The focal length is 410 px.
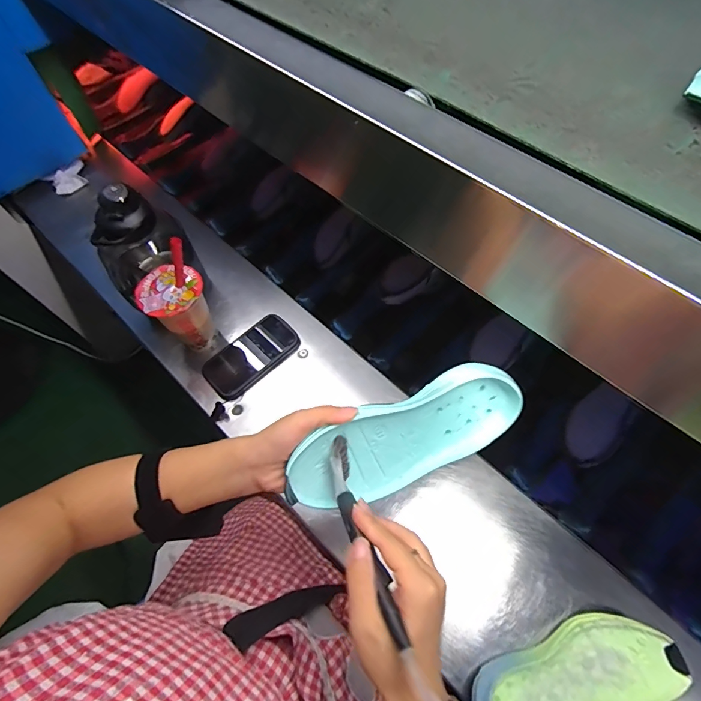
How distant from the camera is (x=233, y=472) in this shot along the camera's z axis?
1.206 ft

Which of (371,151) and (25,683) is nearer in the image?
(25,683)

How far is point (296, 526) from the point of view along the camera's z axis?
22.87 inches

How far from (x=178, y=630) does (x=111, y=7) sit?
72.0cm

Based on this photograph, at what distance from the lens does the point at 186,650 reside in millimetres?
281

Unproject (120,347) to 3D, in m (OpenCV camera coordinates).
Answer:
(-0.776, -0.011, 1.369)

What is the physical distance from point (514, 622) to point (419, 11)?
0.666 meters

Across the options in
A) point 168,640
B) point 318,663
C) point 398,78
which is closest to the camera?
point 168,640

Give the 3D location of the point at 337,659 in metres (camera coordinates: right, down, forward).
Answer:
(-0.013, 0.305, 0.400)

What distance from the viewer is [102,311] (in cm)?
125.4

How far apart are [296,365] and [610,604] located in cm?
52.7

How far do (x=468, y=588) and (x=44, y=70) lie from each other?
1.196 metres

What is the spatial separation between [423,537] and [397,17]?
23.00 inches

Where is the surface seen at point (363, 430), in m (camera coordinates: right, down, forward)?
(0.012, 0.075, 0.380)

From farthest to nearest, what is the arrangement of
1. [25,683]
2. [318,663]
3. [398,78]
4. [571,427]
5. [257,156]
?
[257,156] > [571,427] > [318,663] > [398,78] > [25,683]

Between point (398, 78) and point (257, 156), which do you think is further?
point (257, 156)

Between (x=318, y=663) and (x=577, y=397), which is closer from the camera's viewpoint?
(x=318, y=663)

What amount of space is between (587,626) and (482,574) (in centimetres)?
12.0

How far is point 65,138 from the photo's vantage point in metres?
1.084

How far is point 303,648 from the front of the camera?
37.7 cm

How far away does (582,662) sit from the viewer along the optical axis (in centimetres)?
45.6

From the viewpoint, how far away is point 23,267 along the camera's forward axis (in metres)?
1.041

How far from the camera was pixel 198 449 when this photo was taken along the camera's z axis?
37.9cm
